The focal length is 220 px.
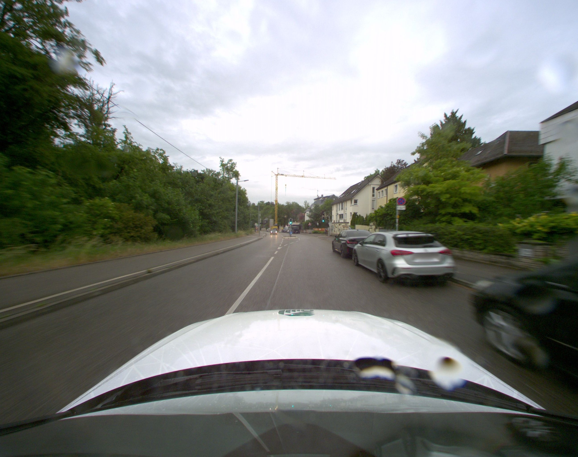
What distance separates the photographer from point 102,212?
39.9 feet

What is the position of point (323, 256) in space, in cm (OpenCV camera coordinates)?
(165, 156, 1164)

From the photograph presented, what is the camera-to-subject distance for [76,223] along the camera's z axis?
31.1ft

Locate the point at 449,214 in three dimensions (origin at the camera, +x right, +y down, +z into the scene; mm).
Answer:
(10030, -778, 13833)

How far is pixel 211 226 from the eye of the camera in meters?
24.4

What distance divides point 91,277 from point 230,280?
385 cm

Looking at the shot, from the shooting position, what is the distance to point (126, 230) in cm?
1301

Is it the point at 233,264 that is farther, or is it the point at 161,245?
the point at 161,245

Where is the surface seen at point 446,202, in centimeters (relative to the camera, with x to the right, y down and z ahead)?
(913, -145, 1283)

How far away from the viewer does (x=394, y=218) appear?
15696mm

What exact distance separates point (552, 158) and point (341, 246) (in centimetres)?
1105

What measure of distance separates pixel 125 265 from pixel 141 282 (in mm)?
2948

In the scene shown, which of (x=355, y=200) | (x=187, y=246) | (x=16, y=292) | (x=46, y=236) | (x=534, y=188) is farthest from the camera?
(x=355, y=200)

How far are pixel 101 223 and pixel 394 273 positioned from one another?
575 inches

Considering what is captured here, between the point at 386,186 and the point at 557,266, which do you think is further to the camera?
the point at 386,186

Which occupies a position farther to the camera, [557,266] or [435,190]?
[435,190]

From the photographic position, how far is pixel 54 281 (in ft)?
18.5

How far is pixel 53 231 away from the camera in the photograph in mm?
8653

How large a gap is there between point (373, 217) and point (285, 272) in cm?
1516

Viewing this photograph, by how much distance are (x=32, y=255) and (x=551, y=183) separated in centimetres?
1975

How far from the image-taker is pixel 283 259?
1049 centimetres

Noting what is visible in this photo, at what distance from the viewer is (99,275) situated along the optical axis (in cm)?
654

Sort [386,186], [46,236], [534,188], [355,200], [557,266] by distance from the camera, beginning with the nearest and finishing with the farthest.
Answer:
[557,266] < [46,236] < [534,188] < [386,186] < [355,200]
